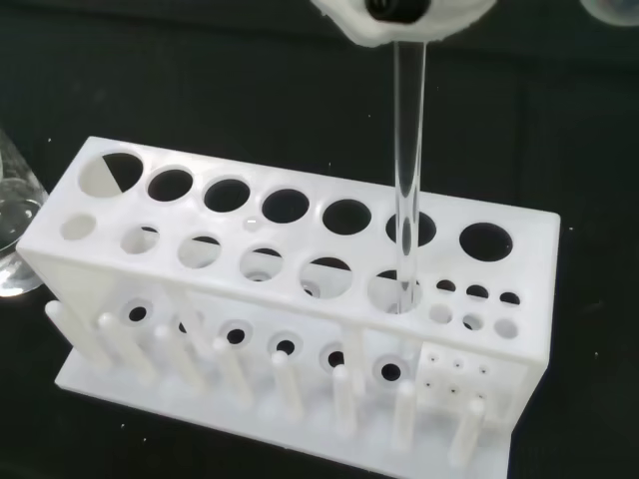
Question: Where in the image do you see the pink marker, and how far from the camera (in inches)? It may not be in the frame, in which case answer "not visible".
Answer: not visible

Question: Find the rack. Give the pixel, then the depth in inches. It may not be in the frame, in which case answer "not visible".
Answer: (x=300, y=300), 9 inches

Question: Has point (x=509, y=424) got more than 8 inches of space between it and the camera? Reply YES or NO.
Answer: YES

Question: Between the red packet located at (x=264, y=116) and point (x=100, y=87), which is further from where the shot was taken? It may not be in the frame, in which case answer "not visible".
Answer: not visible

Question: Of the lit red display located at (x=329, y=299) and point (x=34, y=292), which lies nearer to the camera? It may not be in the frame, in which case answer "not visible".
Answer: not visible

